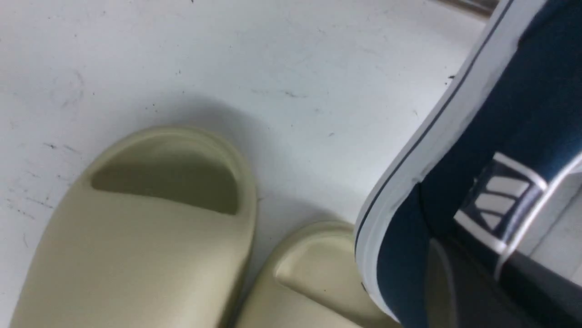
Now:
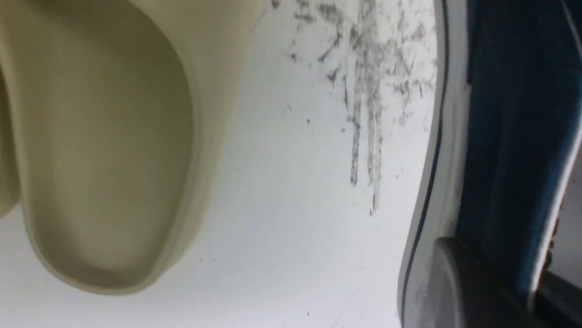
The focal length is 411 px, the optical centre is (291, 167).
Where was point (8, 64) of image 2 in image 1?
out of view
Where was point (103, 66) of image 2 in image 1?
out of view
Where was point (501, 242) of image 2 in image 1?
on the gripper
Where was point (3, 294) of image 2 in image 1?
out of view
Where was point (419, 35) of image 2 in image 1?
out of view
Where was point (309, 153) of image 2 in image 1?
out of view
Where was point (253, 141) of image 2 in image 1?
out of view
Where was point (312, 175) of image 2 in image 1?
out of view
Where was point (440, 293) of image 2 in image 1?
on the gripper
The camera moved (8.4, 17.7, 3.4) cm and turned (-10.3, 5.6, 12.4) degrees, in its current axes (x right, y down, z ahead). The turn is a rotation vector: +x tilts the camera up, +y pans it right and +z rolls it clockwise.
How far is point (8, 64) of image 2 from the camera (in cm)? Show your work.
In image 1: out of view, so can't triangulate
Depth: about 18.8 cm
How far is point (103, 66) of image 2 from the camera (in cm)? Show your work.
In image 1: out of view, so can't triangulate
Depth: about 20.0 cm
